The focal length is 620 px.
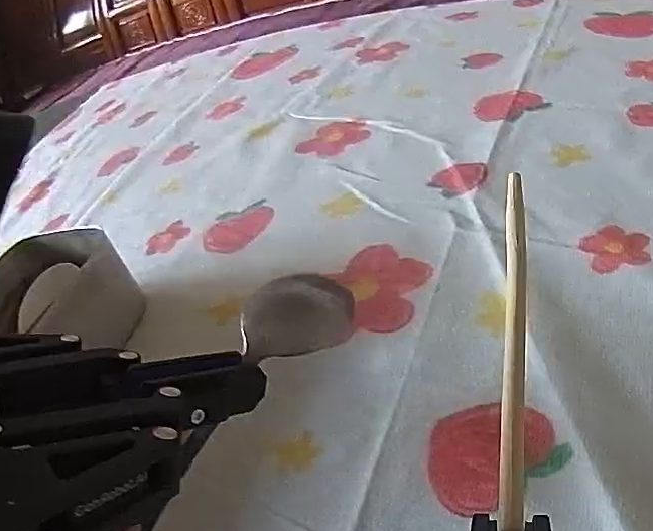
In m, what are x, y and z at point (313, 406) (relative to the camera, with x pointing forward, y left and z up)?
(0.258, 0.006, -0.059)

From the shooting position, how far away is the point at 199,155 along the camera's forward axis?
0.52 metres

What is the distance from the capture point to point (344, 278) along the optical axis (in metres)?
0.32

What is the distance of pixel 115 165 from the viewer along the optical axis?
23.40 inches

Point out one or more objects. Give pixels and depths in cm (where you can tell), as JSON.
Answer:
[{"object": "grey holder", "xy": [59, 283]}, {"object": "chopstick", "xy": [513, 360]}, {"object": "spoon", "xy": [299, 313], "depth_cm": 24.8}]

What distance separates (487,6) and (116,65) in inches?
51.19

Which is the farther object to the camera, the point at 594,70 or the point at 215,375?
the point at 594,70

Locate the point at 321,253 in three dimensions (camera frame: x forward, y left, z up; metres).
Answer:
(0.341, 0.003, 0.007)

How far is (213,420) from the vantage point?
20.7 centimetres

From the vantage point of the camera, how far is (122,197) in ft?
1.70

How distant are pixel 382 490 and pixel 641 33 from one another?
452mm

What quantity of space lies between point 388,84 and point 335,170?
0.14 metres

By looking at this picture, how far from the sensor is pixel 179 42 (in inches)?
59.97

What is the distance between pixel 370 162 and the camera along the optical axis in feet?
1.33

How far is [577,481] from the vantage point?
18.7 cm

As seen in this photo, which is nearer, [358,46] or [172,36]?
[358,46]

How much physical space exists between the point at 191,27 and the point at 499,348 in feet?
5.13

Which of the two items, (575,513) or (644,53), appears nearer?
(575,513)
